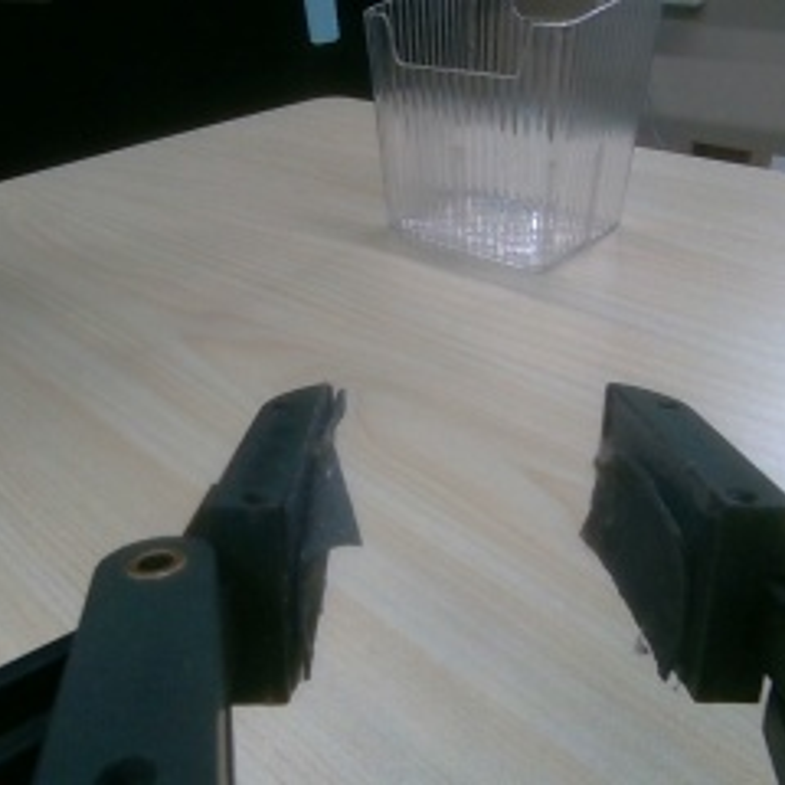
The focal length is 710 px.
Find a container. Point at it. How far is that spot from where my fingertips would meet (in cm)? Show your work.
Where the fingertips would meet: at (460, 433), depth ≈ 11.2 cm
Container: at (538, 197), depth ≈ 31.1 cm
Forward = object depth − fingertip depth = 31.1 − 11.2 = 19.9 cm
Right of the fingertips ≈ 5.0 cm
Down from the fingertips ≈ -9.1 cm
Total distance = √(forward² + right² + down²) = √(19.9² + 5.0² + (-9.1)²) = 22.4 cm
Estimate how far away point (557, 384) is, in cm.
25.9
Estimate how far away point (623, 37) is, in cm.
29.7
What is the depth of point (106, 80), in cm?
58.3
